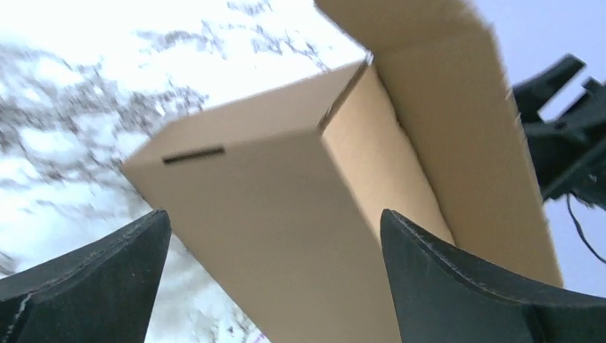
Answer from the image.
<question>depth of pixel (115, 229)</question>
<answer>0.265 meters</answer>
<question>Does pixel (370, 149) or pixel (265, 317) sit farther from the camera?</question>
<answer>pixel (265, 317)</answer>
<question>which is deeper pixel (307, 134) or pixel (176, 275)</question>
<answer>pixel (176, 275)</answer>
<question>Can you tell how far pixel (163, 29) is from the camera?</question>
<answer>0.315 meters</answer>
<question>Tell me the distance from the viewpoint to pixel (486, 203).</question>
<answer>0.216 meters</answer>
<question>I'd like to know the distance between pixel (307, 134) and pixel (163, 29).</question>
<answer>0.217 meters</answer>
